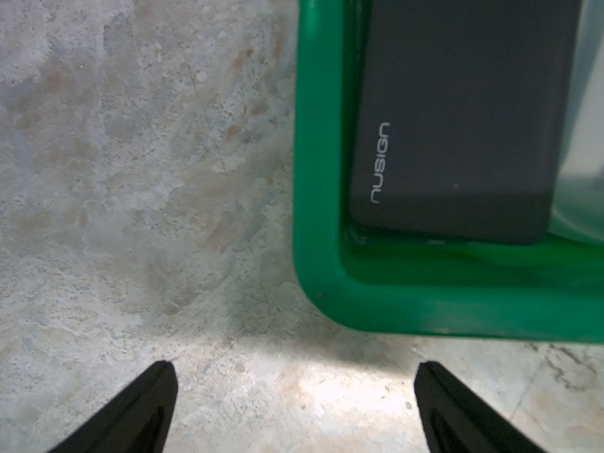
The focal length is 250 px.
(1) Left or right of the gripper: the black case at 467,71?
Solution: right
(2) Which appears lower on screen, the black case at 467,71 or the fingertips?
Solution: the fingertips
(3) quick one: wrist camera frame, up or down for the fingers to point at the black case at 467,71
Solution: up
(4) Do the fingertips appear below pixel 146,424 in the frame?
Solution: no
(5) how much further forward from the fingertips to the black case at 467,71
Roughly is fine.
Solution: about 5 cm
